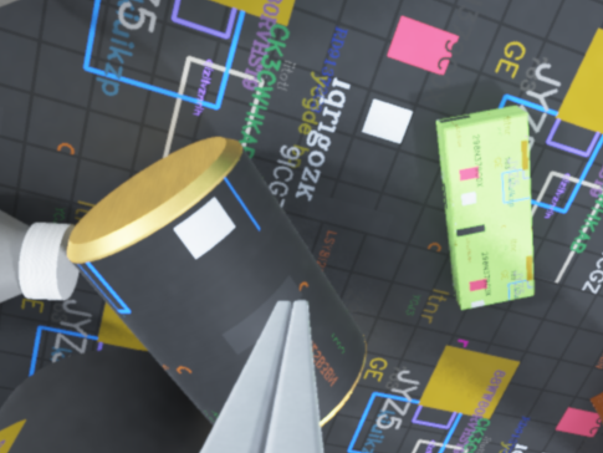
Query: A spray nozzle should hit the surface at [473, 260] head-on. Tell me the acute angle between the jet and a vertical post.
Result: 0 deg
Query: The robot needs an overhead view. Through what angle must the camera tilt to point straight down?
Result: 26 deg
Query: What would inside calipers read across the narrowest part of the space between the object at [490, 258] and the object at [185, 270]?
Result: 0.052 m
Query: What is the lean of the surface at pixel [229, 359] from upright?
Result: 89 deg
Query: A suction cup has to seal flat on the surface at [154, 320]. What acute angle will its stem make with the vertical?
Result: 21 deg
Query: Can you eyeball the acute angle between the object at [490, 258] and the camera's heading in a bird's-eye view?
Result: 7 deg
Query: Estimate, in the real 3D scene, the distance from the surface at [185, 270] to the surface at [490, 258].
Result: 0.144 m
